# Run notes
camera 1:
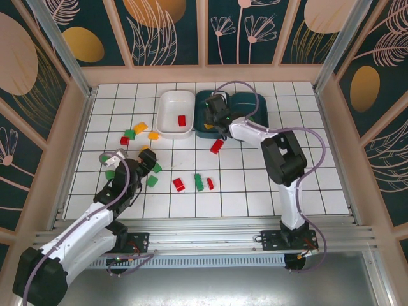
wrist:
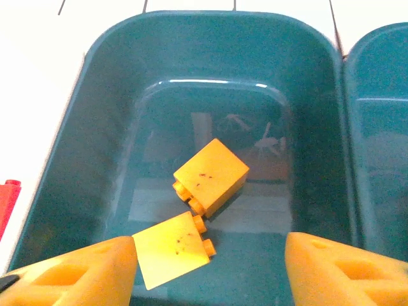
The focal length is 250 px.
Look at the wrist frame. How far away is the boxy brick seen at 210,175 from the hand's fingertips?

Around 7.1 cm

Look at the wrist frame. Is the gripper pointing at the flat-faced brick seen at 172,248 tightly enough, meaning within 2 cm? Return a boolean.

False

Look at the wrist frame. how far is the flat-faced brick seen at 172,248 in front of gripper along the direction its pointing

Around 3.8 cm

